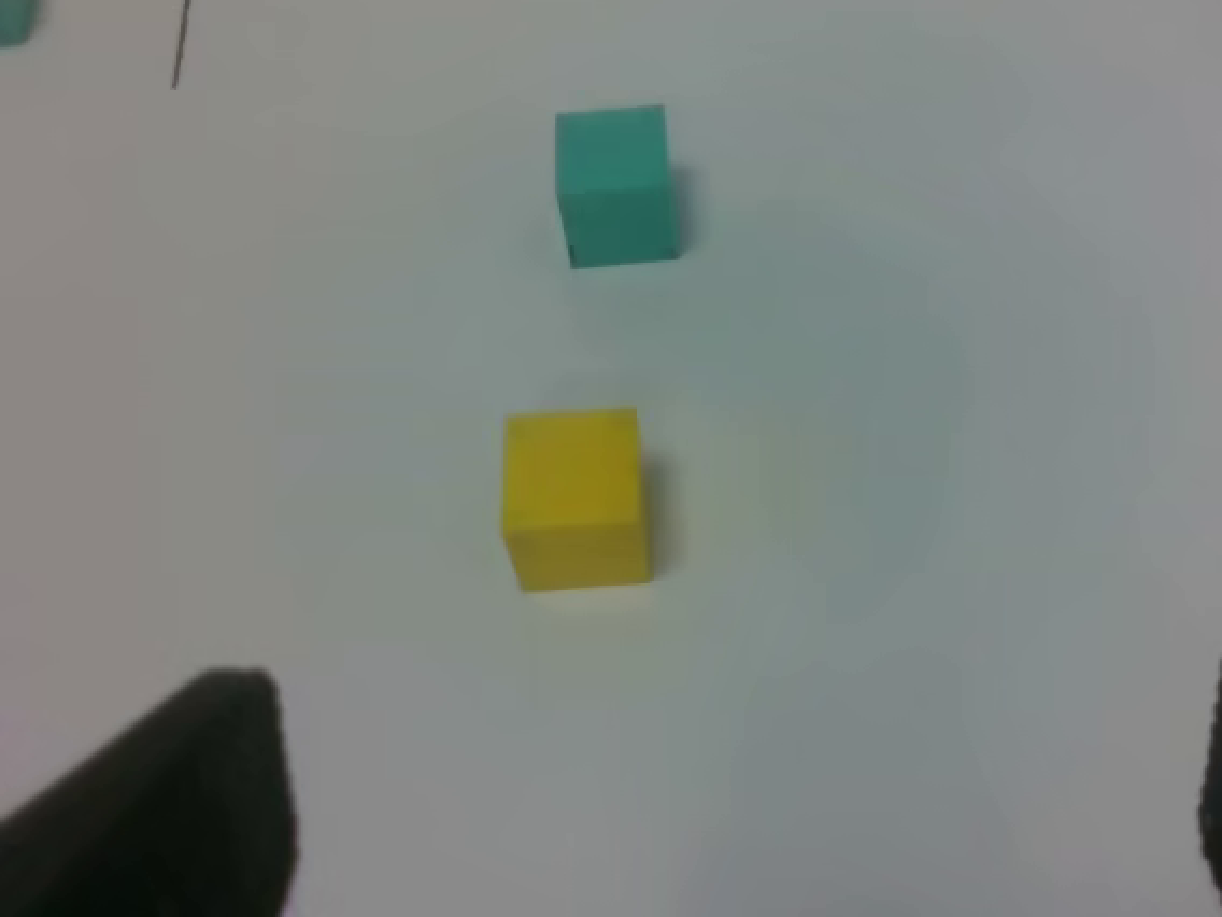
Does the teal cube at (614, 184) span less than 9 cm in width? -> yes
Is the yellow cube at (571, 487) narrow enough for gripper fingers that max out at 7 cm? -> yes
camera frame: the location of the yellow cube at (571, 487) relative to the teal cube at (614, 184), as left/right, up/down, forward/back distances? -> 0.8 cm left, 9.6 cm down, 6.6 cm back
